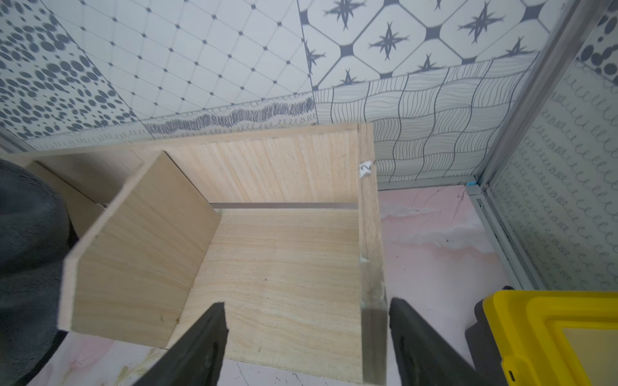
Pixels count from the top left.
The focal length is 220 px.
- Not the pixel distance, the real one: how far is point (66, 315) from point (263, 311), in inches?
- Close to 5.4 in.
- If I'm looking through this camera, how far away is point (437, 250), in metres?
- It's roughly 0.455 m from the lens.
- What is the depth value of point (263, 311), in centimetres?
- About 20.6 cm from the camera.
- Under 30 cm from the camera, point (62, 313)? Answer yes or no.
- yes
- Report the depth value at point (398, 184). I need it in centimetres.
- It's 57.7 cm away.
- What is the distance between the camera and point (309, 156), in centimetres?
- Close to 18.9 cm.
